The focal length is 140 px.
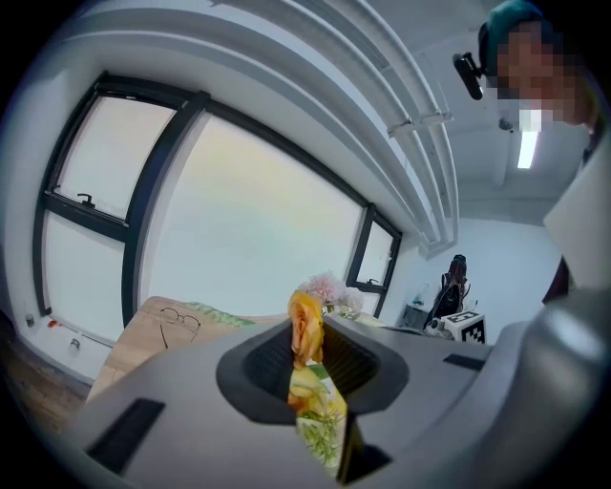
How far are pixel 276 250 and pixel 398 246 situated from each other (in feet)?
5.335

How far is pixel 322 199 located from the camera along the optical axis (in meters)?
1.081

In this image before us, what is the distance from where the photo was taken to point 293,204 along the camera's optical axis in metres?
0.959

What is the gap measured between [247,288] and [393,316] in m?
1.732

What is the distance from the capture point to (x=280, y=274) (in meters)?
0.969

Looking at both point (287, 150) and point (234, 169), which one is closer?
point (234, 169)

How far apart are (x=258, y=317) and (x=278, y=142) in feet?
3.182

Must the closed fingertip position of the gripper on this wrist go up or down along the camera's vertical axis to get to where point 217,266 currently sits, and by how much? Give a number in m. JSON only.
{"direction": "down", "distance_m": 0.072}

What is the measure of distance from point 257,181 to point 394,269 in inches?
72.61

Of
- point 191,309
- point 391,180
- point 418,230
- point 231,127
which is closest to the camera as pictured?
point 191,309

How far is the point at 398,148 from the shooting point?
80.8 centimetres

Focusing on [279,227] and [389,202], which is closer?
[279,227]

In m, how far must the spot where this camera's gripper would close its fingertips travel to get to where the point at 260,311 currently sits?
0.967

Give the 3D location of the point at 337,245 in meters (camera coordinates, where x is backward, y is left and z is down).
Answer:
(-1.222, -0.265, 0.006)

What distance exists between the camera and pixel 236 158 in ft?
2.358

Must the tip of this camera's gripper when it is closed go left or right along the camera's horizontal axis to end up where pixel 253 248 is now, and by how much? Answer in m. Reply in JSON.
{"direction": "left", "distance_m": 0.334}

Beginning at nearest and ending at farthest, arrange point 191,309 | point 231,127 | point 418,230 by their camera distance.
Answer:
point 191,309 < point 231,127 < point 418,230

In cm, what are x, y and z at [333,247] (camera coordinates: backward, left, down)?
(-120.3, -22.8, 2.2)

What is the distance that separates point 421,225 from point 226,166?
7.274ft

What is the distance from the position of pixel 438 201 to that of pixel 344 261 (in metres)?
1.118

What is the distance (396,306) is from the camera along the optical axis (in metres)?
1.553

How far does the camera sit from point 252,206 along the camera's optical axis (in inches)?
32.10

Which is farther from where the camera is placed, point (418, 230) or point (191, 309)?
point (418, 230)

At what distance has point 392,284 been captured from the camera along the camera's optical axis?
1.668 metres

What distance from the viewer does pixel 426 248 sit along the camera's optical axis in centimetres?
198.4

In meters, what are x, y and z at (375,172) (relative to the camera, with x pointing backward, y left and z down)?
(-0.887, -0.481, -0.509)

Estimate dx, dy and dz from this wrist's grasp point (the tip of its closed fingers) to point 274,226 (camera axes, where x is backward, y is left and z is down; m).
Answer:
(-0.797, 0.215, -0.172)
